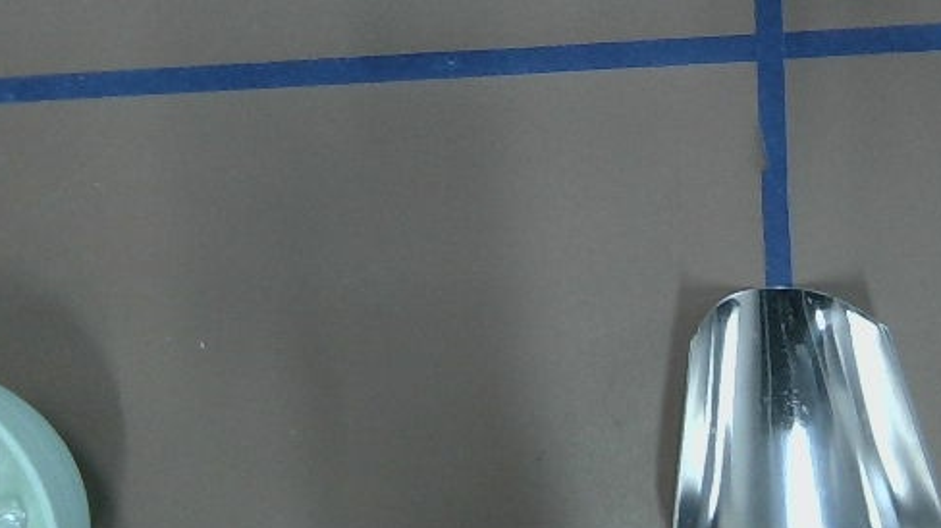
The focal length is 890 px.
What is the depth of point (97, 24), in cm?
33.9
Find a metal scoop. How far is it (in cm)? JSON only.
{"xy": [816, 503], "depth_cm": 31.3}
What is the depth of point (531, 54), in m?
0.334
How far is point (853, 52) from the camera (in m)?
0.330
